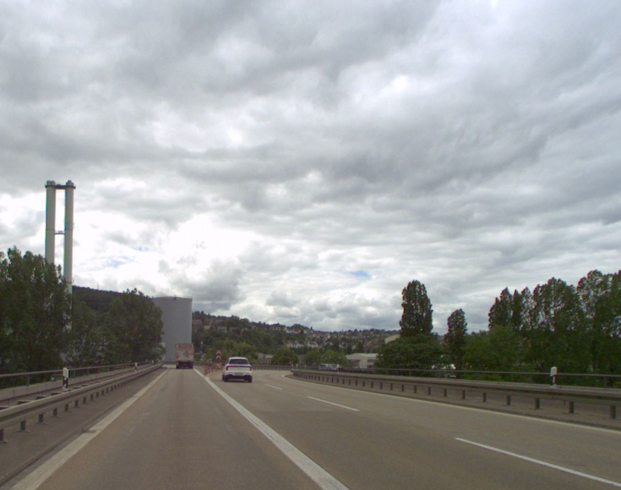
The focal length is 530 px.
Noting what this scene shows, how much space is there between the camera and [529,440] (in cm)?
1053

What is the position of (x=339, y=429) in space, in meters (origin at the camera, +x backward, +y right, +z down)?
(-11.35, 0.62, 3.84)

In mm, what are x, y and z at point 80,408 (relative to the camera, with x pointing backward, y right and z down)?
(-13914, -6557, 4506)

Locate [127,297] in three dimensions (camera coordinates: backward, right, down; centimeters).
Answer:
(-7576, -2691, 707)

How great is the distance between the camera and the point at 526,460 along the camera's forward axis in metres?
8.41

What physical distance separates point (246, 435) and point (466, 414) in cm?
755

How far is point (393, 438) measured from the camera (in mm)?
10290

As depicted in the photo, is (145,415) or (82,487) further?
(145,415)

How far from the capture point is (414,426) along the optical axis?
12189mm

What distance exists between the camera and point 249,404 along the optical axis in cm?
1756

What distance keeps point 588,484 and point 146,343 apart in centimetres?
7406

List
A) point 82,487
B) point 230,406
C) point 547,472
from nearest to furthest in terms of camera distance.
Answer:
1. point 82,487
2. point 547,472
3. point 230,406

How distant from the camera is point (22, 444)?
766cm

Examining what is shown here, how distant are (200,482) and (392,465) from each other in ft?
9.57

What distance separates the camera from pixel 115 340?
71358mm

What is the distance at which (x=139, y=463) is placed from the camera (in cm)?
705

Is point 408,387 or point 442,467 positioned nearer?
point 442,467

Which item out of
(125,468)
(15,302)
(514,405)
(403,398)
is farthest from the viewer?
(15,302)

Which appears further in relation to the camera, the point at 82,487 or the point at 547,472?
the point at 547,472

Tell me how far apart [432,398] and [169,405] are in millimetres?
9914

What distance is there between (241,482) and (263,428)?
529 centimetres

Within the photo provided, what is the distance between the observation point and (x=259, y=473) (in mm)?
6790

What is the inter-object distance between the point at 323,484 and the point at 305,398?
48.0 ft
